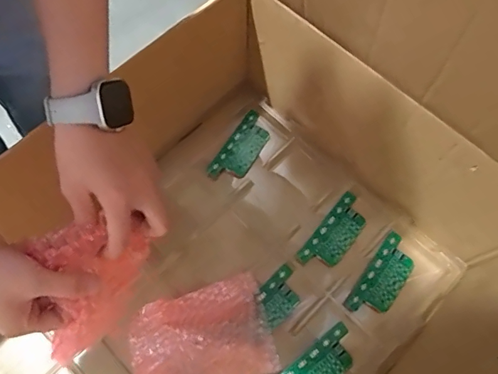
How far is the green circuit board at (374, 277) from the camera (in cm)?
63.2
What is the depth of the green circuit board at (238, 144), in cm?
71.4
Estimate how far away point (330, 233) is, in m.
0.656
